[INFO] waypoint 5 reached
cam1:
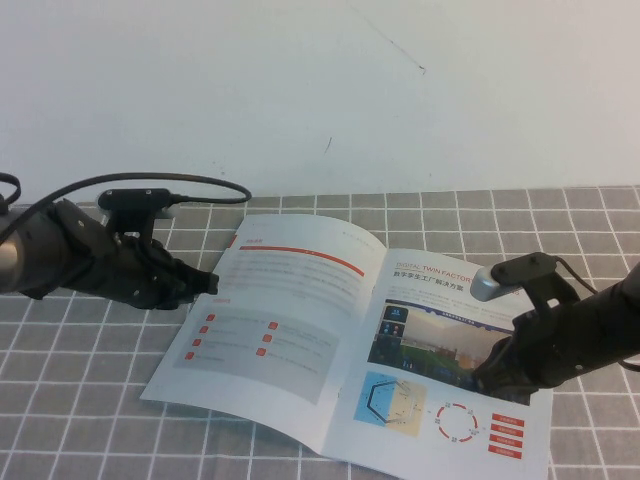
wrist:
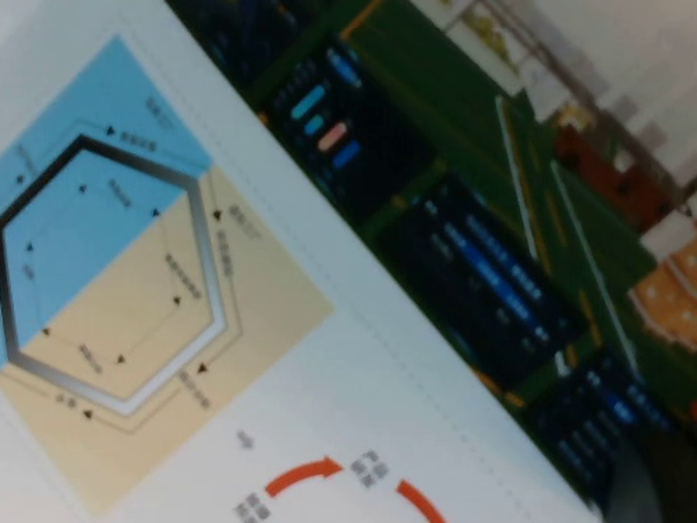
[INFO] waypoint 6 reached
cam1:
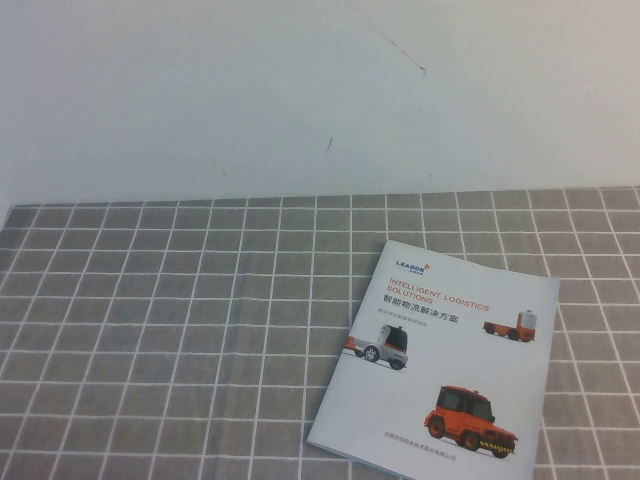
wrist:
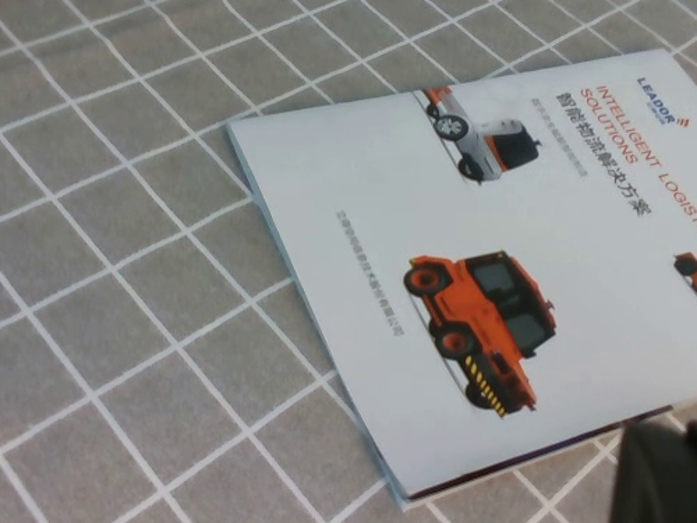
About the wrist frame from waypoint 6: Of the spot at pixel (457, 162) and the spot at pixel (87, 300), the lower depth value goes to the spot at pixel (87, 300).
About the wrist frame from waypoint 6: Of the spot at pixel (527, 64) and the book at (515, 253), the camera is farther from the spot at pixel (527, 64).
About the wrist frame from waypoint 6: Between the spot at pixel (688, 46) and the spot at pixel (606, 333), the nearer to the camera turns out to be the spot at pixel (606, 333).
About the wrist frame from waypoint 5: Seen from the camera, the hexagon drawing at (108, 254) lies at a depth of 6 in.
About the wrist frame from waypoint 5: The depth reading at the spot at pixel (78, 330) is 6 in.
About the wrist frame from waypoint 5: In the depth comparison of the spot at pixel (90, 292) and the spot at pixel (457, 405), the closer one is the spot at pixel (457, 405).
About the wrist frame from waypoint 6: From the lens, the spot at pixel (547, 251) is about 17 in away.
